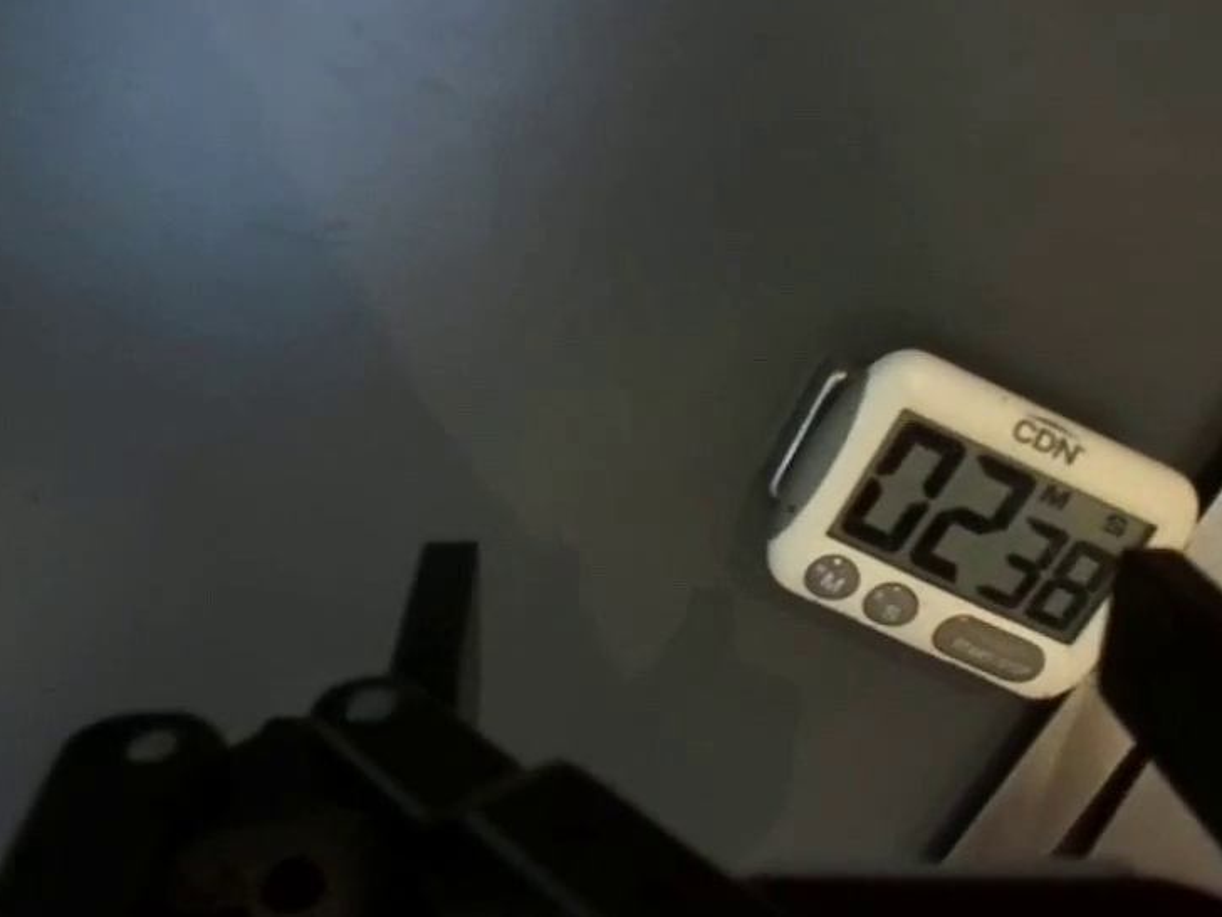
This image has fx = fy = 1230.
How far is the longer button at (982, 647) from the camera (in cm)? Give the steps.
Real size ≈ 2.6 cm
Edges: (936, 628), (1040, 671)
Apparent size = √((1040 - 936)² + (671 - 628)²) = 113 px
Distance from the camera = focal length · real size / apparent size = 1230 · 2.6 / 113 = 28.3 cm
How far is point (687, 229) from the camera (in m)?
0.280
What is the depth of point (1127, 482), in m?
0.263
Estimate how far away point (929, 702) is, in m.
0.314
